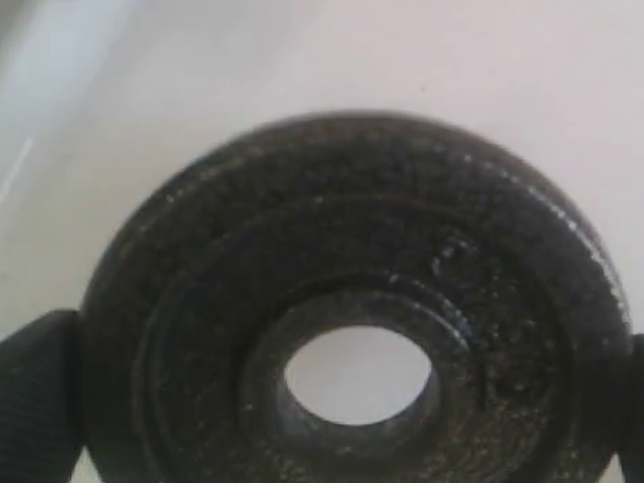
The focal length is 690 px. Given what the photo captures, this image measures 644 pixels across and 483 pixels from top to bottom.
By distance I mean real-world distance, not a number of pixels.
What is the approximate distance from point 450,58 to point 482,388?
0.11 meters

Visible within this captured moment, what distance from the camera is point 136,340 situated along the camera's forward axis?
99 millimetres

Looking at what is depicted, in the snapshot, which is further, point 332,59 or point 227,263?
point 332,59

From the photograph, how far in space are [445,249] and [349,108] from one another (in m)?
0.10

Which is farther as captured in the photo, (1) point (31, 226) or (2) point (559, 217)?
(1) point (31, 226)

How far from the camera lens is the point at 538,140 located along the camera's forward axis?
18.3 cm

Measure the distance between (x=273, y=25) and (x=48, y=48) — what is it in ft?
0.21

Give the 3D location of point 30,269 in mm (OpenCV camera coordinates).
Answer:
(-87, 8, 213)

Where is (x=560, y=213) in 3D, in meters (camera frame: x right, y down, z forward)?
(0.033, -0.004, 0.093)

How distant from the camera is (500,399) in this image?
0.329 ft

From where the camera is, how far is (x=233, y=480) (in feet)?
0.34

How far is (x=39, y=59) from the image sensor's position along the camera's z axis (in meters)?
0.20

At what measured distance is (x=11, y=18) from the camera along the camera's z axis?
20.5 centimetres

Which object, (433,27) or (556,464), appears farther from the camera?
(433,27)

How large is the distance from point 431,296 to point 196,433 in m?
0.04

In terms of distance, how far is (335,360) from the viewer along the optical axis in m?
0.20

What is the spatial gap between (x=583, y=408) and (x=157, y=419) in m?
0.06

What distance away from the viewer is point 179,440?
0.339 ft

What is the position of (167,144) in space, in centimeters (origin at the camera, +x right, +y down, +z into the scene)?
(-4.4, -2.8, 20.2)

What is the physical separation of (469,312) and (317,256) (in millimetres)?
23

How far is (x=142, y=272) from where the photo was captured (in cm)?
9.7
